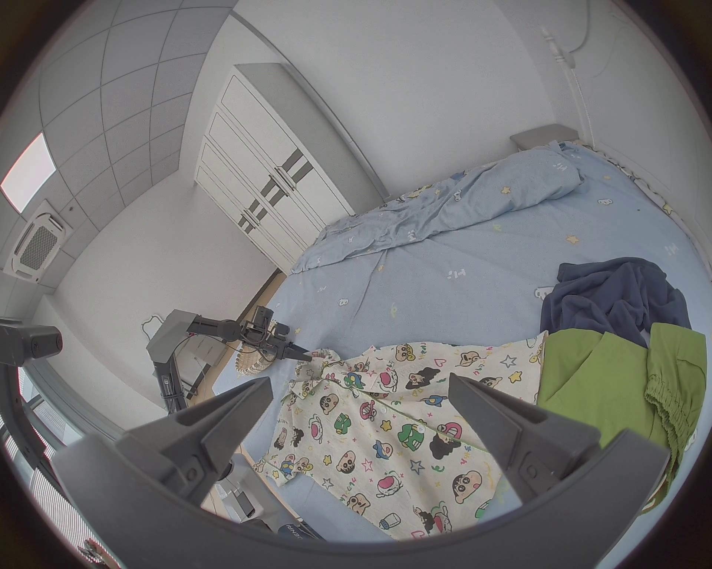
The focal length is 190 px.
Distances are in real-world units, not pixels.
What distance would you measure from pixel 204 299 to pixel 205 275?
39.1 cm

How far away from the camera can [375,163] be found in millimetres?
1514

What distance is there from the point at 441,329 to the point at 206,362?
129.31 inches

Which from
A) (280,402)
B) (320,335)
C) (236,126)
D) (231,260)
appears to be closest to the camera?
(280,402)

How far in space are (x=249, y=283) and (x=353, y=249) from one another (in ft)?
9.907

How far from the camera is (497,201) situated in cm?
50.5

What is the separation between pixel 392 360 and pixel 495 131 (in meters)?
1.623

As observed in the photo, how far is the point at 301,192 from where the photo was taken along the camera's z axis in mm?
1438

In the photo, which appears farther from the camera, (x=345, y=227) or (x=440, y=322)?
(x=345, y=227)

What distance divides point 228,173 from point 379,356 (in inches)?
82.36

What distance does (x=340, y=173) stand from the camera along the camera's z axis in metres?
1.361

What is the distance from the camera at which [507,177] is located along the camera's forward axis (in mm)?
502

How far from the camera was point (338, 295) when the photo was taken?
2.561 ft

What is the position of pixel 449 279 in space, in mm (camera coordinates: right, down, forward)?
(251, -14, 485)

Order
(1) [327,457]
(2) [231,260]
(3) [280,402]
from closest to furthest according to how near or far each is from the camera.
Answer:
(1) [327,457], (3) [280,402], (2) [231,260]

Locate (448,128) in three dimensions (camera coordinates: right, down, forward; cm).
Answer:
(67.6, -113.8, 107.0)

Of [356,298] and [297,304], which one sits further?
[297,304]

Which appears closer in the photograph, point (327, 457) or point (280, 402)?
point (327, 457)

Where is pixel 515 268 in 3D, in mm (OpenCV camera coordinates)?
(380, -40, 375)

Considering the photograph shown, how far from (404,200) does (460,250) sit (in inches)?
25.59

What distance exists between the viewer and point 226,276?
2942 millimetres

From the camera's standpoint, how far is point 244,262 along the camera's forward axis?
3199 mm

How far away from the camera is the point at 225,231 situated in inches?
115.34
